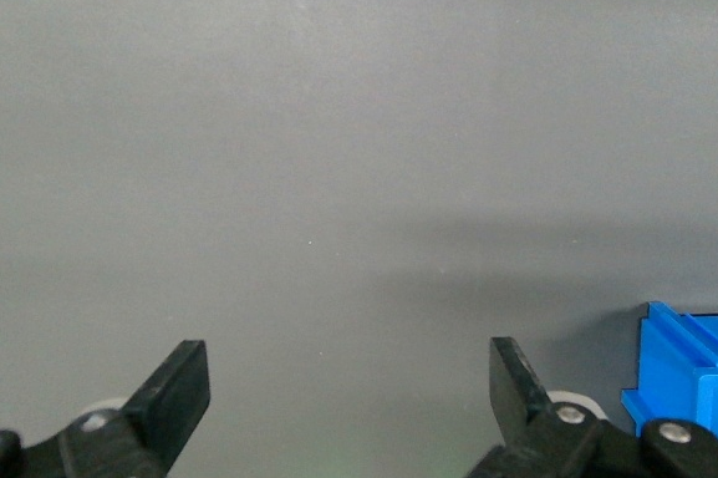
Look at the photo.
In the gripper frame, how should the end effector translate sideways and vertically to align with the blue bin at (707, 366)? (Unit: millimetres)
Right: 313 millimetres, down: 127 millimetres.
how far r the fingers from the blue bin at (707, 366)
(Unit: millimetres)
433 millimetres.
